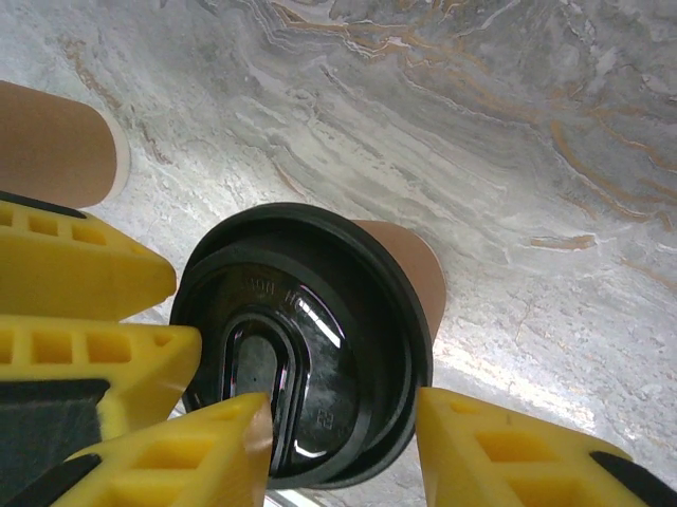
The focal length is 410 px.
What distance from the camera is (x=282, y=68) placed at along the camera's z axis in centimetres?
21.3

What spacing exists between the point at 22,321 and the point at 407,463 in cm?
19.6

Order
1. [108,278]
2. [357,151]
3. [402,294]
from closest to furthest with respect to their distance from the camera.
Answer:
1. [402,294]
2. [108,278]
3. [357,151]

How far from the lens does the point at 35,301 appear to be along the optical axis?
0.412 ft

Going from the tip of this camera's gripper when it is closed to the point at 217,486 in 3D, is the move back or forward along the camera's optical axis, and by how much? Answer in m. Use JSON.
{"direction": "back", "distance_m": 0.036}

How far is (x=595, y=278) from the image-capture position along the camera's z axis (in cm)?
17.1

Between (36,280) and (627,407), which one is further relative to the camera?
(627,407)

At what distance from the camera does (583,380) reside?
179 mm

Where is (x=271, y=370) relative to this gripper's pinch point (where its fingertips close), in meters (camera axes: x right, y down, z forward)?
(-0.020, -0.004, 0.018)

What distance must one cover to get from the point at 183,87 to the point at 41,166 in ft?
0.286

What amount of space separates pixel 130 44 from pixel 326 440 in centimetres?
26.1

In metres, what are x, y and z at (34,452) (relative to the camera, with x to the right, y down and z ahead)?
(-0.061, 0.040, 0.082)

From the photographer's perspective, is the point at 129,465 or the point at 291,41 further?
the point at 291,41

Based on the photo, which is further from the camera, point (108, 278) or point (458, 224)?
point (458, 224)

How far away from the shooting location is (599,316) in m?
0.173

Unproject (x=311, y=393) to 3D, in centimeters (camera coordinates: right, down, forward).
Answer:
(-0.7, 3.7, 10.8)

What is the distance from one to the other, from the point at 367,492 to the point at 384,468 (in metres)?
0.147

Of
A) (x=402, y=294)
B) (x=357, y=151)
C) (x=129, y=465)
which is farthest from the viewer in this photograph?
(x=357, y=151)

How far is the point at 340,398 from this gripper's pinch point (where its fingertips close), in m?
0.012

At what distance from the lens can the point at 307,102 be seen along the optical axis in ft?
0.692

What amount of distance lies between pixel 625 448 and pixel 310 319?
164 millimetres

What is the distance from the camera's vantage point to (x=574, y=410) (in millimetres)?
183

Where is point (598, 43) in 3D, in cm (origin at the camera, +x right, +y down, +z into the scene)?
(9.9, -8.1, 15.7)

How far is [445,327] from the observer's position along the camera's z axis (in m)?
0.201

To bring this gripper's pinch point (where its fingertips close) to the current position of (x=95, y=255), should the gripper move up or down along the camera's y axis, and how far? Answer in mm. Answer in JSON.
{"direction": "up", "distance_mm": 35}

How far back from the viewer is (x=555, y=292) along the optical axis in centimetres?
17.8
